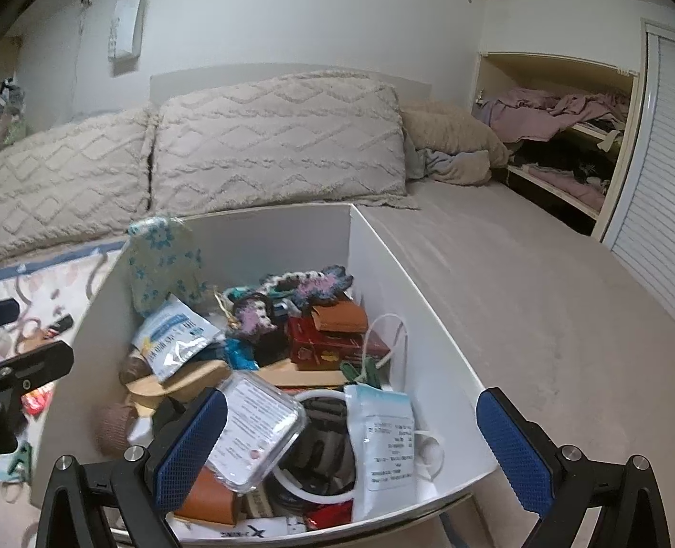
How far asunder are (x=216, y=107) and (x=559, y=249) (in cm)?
94.2

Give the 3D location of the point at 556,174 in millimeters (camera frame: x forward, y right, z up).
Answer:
(838, 809, 402)

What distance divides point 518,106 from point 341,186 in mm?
855

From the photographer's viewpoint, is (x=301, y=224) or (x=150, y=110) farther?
(x=150, y=110)

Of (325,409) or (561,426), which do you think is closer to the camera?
(325,409)

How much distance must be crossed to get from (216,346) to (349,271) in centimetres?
19.2

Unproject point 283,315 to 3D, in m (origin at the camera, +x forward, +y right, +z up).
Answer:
(0.280, -0.052, -0.039)

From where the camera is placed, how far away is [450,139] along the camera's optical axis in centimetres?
89.4

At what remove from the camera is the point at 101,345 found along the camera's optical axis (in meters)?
0.180

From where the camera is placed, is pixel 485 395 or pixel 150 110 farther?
pixel 150 110

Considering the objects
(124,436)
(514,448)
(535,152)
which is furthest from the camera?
(535,152)

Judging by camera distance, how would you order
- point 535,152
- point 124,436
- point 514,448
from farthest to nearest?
1. point 535,152
2. point 124,436
3. point 514,448

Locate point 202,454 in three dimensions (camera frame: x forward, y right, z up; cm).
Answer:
(7.7, -4.6, -5.8)

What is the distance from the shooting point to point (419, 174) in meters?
0.897

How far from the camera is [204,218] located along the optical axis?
1.000 ft

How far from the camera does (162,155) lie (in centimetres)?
60.9

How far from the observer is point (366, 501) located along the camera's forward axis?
133 millimetres

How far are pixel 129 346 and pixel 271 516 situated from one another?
20.3 cm

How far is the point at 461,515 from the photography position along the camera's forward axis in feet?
0.505

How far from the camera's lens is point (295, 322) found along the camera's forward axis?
271 millimetres

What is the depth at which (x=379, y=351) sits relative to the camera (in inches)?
10.01

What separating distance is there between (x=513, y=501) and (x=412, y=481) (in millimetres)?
106

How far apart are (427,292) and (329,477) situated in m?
0.312
